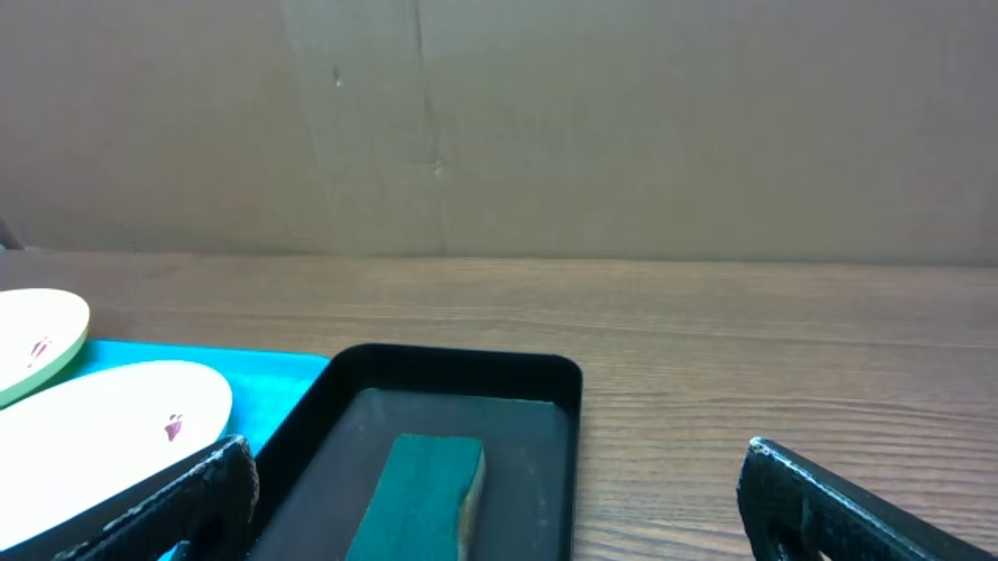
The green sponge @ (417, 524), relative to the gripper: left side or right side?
Easy: left.
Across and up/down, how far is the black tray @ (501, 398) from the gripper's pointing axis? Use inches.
The gripper should go 0.1in right and 6.8in down.
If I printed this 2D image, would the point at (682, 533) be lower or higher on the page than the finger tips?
In the 2D image, the point at (682, 533) appears lower than the finger tips.
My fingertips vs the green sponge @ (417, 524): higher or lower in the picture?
The fingertips are higher in the picture.
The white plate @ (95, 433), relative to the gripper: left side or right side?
Easy: left.
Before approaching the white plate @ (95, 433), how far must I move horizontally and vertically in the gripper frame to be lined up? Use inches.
Move the gripper 11.8in left and 7.5in down.
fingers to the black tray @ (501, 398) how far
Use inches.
11.8in, roughly.
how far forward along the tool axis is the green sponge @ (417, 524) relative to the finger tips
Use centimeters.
It's 11.2cm.
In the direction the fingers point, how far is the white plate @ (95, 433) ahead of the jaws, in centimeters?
21.7cm along the approach axis.
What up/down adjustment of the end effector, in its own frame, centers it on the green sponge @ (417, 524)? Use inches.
Move the gripper 6.0in down.
